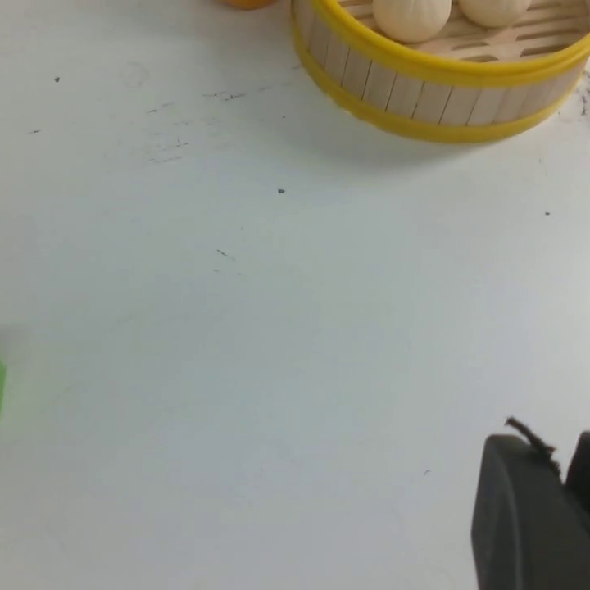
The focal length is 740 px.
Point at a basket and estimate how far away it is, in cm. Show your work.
Location: (465, 87)
Endpoints: (306, 71), (582, 71)
Apparent span = 582 - 306 = 276 px
Actual span ~ 18.5 cm
Distance from the camera = focal length * actual span / apparent span = 740 * 18.5 / 276 = 49.6 cm
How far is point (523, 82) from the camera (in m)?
0.47
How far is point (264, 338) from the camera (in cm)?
44.0
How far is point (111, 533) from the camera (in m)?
0.39
